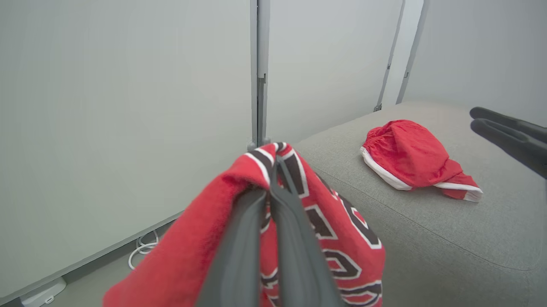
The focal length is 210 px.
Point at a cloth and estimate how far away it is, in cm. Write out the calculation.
Position in the image: (405, 154)
Edges: (375, 127), (452, 197)
Apparent size = √((452 − 375)² + (197 − 127)²) = 104 px
Real size ≈ 22.0 cm
Depth = focal length × real size / apparent size = 210 × 22.0 / 104 = 44.4 cm
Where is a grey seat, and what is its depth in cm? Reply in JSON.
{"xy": [466, 260], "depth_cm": 30.7}
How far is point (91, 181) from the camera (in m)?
0.510
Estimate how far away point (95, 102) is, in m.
0.462
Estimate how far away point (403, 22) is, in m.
1.294
